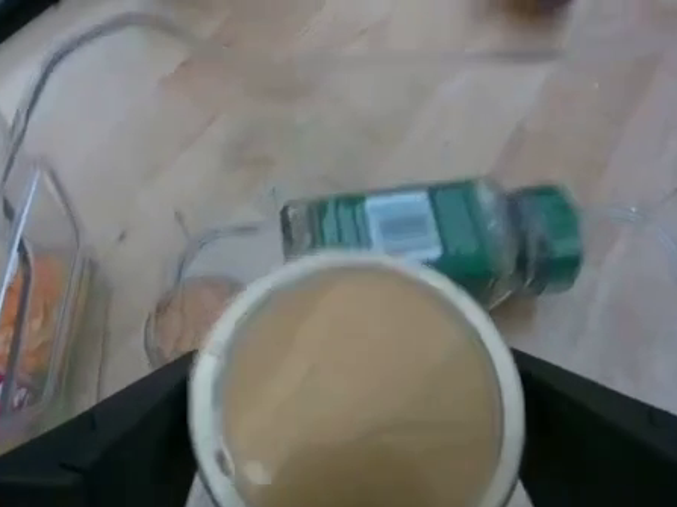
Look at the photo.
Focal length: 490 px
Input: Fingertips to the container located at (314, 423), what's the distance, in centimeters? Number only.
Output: 3.0
